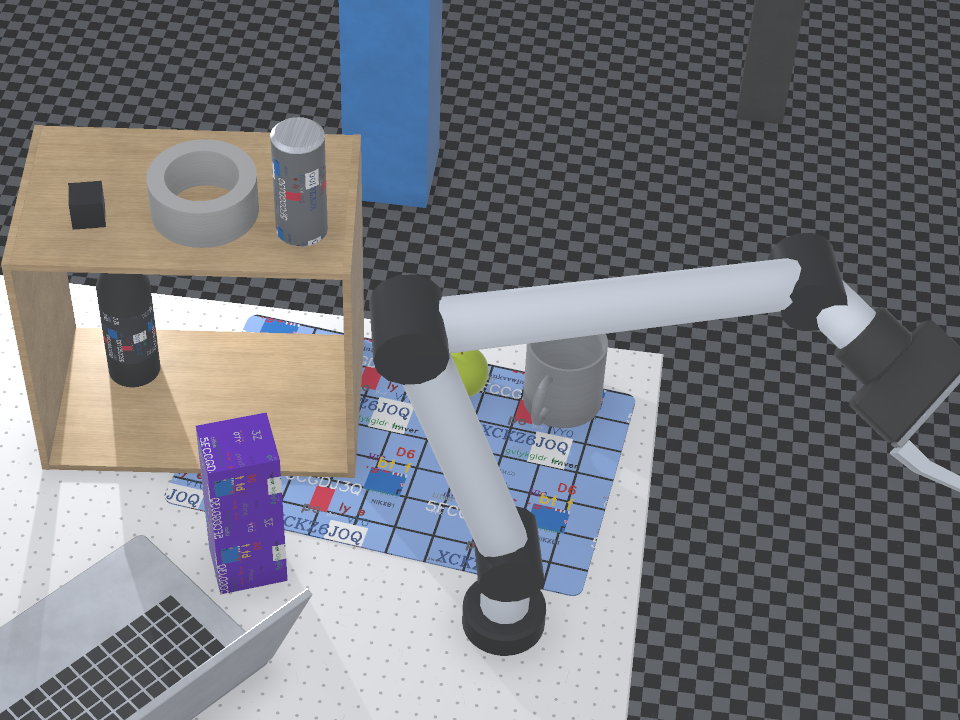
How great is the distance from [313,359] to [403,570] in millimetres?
318

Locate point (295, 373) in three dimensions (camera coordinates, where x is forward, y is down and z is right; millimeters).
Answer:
(2371, 16, -215)

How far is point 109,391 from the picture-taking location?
7.687 feet

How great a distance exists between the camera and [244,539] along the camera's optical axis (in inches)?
83.01

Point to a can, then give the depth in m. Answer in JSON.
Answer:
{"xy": [299, 181], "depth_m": 1.994}

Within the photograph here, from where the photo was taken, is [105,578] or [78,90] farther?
[78,90]

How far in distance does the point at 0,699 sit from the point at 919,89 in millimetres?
2518

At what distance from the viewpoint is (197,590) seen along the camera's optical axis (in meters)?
2.155

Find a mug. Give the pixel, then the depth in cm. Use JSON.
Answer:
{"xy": [565, 387], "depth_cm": 228.6}

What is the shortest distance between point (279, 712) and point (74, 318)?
0.591 metres

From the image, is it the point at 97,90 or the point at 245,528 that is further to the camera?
the point at 97,90

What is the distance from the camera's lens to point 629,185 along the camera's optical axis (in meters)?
3.776

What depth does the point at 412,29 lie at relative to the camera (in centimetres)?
341.5

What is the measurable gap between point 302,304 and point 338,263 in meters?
1.500

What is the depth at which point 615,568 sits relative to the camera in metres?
2.207

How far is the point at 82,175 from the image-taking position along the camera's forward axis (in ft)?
6.980

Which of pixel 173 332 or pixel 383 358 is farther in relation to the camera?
pixel 173 332

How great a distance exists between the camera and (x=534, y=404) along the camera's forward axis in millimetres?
2270

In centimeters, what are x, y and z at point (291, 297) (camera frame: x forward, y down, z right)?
(355.2, -10.9, -33.0)
